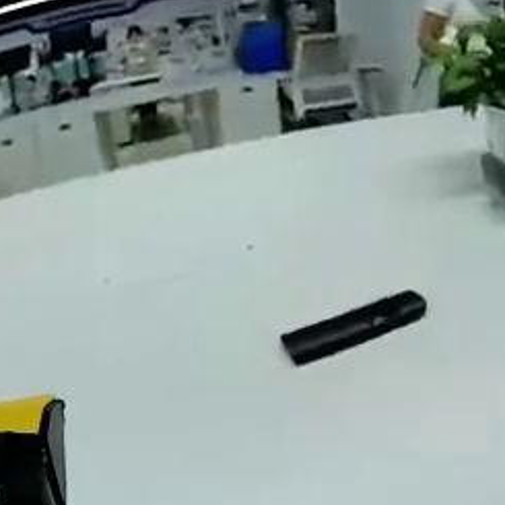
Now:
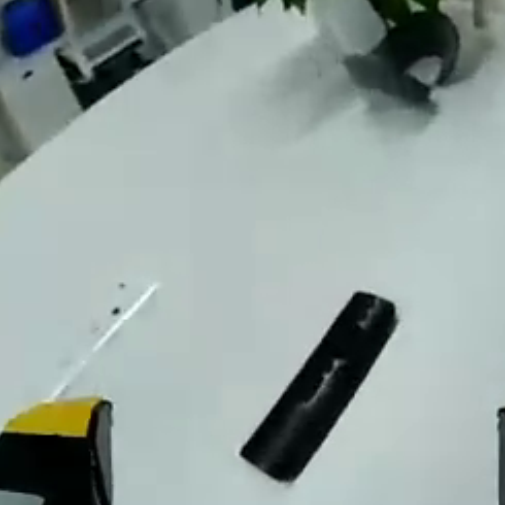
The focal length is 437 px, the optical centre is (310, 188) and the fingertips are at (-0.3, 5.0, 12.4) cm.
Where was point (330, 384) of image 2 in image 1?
[364, 329]
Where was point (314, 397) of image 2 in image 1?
[347, 331]
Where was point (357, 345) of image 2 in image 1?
[392, 314]
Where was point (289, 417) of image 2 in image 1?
[324, 335]
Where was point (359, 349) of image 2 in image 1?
[392, 317]
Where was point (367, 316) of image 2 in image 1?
[410, 305]
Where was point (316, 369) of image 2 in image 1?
[357, 317]
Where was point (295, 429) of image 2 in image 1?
[324, 343]
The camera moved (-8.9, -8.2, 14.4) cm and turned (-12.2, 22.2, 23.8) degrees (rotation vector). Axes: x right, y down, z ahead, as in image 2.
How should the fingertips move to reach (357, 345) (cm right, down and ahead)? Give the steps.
In image 1: (392, 314)
Lens distortion: small
Corrected for the turn = (392, 314) rotated by (12.2, -22.2, -23.8) degrees = (248, 211)
Shift in y = 211 - 345 = -134 px
Pixels from centre = 211 - 188 = 23 px
Depth = (focal length × move down - pixels from centre × move ahead) / shift = (437 × (-8.2) - 23 × 14.4) / (-134) = (-3583.4 - 331.2) / (-134) = -3914.6 / (-134) = 29.2 cm
Right of the camera ≈ 3.3 cm
Down from the camera ≈ 11.0 cm
From the fingertips = (right, down, depth) - fingertips = (3.3, 11.0, 29.2) - (-0.3, 5.0, 12.4) = (3.6, 6.0, 16.8) cm
Between the fingers? no
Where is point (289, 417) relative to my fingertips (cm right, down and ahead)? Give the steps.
In image 1: (324, 335)
Lens distortion: too large to triangulate
Estimated depth ≈ 25.6 cm
Right of the camera ≈ -1.4 cm
Down from the camera ≈ 14.9 cm
From the fingertips = (right, down, depth) - fingertips = (-1.4, 14.9, 25.6) - (-0.3, 5.0, 12.4) = (-1.1, 9.9, 13.2) cm
Between the fingers? no
